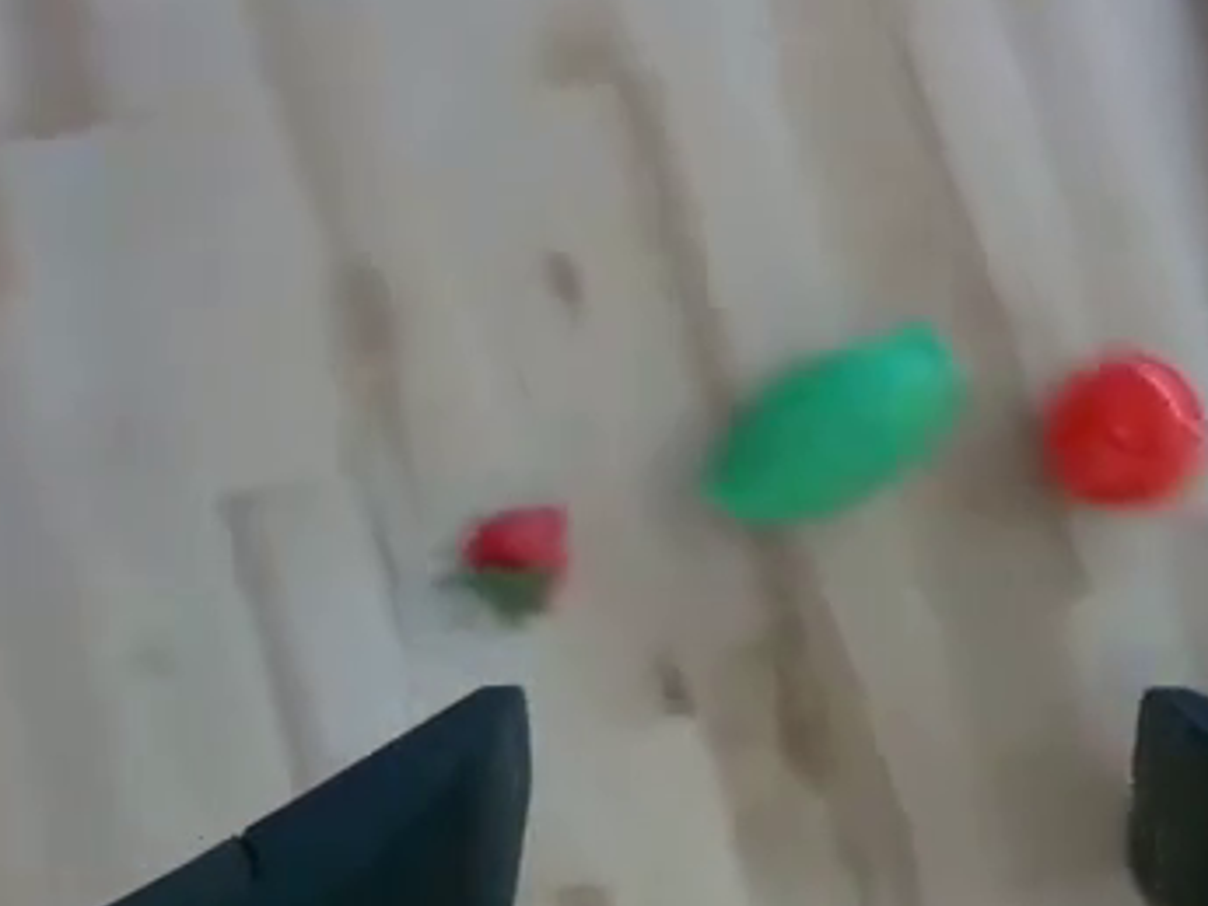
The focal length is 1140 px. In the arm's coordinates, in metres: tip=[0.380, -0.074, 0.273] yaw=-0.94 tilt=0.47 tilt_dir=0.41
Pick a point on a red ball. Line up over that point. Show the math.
Red ball: pixel (1125, 425)
Going straight down, the gripper lands at: (699, 672)
Gap right in the picture ~ 0.138 m
Gap up in the picture ~ 0.082 m
Picture right, in the arm's axes = (cos(yaw), sin(yaw)) = (cos(-0.94), sin(-0.94)) = (0.590, -0.808)
Picture up, in the arm's axes = (-sin(yaw), cos(yaw)) = (0.808, 0.590)
Move = gap right * picture right + gap up * picture up = 0.138 * (0.590, -0.808) + 0.082 * (0.808, 0.590) = (0.148, -0.063) m
Target = tip + move = (0.380, -0.074) + (0.148, -0.063) = (0.528, -0.137) m
Distance to move = sqrt(0.148**2 + (-0.063)**2) = 0.161 m
Lined up already (within 0.02 m)? 0.161 >= 0.02, so no
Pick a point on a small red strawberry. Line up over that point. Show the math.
Small red strawberry: pixel (519, 540)
Going straight down, the gripper lands at: (699, 672)
Gap right in the picture ~ -0.059 m
Gap up in the picture ~ 0.042 m
Picture right, in the arm's axes = (cos(yaw), sin(yaw)) = (cos(-0.94), sin(-0.94)) = (0.590, -0.808)
Picture up, in the arm's axes = (-sin(yaw), cos(yaw)) = (0.808, 0.590)
Move = gap right * picture right + gap up * picture up = -0.059 * (0.590, -0.808) + 0.042 * (0.808, 0.590) = (-0.001, 0.072) m
Target = tip + move = (0.380, -0.074) + (-0.001, 0.072) = (0.379, -0.002) m
Distance to move = sqrt((-0.001)**2 + 0.072**2) = 0.072 m
Lined up already (within 0.02 m)? 0.072 >= 0.02, so no
